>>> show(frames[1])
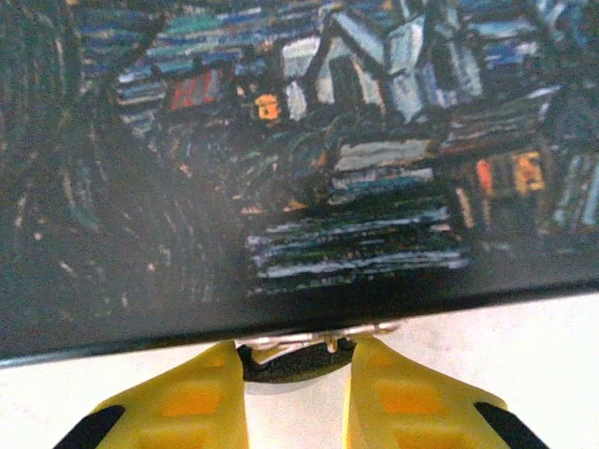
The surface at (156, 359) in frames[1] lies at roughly 13.1 cm from the camera.
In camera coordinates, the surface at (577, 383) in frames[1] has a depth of 11.7 cm.
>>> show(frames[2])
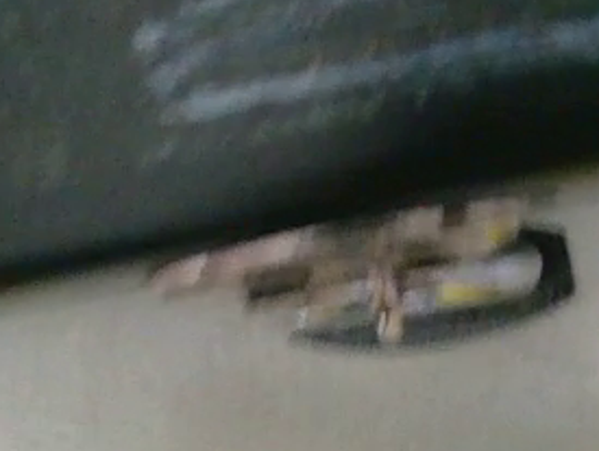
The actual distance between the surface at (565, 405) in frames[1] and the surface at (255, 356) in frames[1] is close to 10.4 cm.
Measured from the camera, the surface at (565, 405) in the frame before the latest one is 11.6 cm away.
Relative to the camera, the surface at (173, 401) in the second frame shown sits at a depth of 13.3 cm.
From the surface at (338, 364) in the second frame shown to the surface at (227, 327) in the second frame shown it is 1.8 cm.
